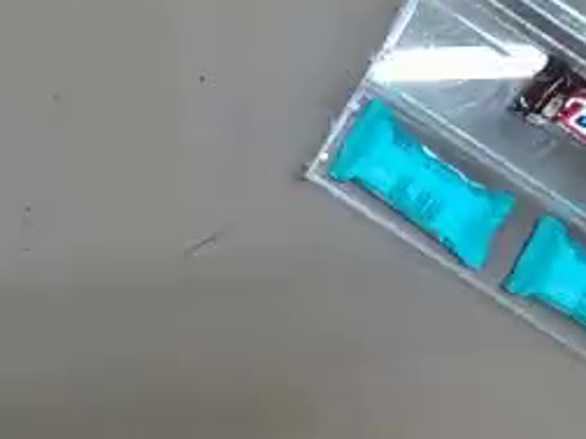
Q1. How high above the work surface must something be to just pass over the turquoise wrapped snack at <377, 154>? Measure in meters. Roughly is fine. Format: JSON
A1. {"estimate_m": 0.04}

